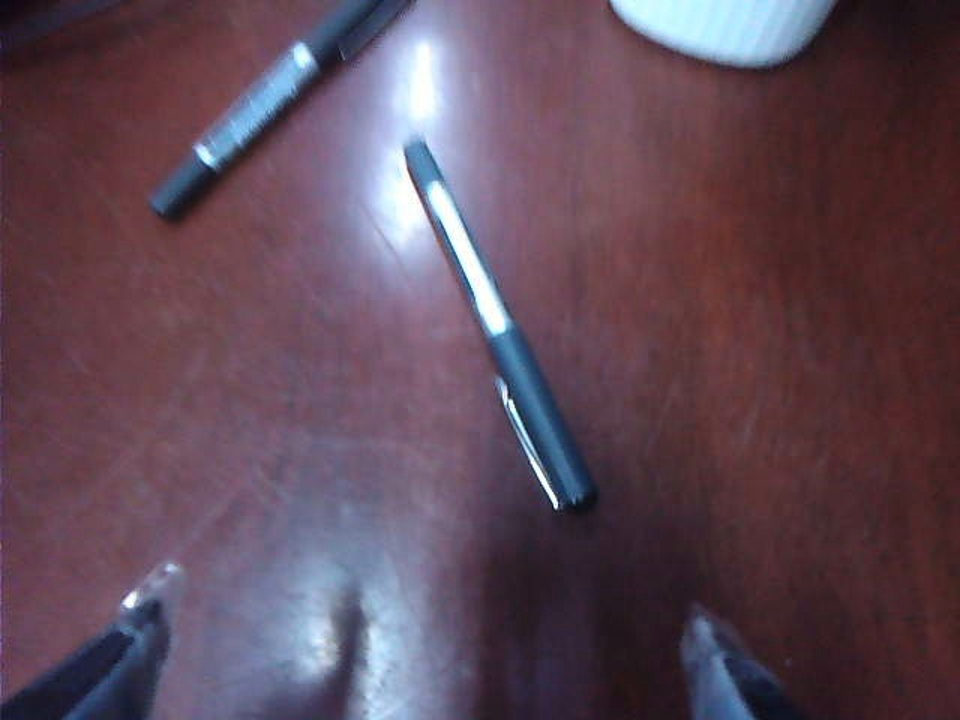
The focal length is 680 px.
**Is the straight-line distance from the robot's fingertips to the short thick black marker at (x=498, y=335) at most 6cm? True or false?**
False

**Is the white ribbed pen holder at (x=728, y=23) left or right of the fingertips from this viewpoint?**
Right

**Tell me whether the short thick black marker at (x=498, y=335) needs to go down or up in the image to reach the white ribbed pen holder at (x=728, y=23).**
Up

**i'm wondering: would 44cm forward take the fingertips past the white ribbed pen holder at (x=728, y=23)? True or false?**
True

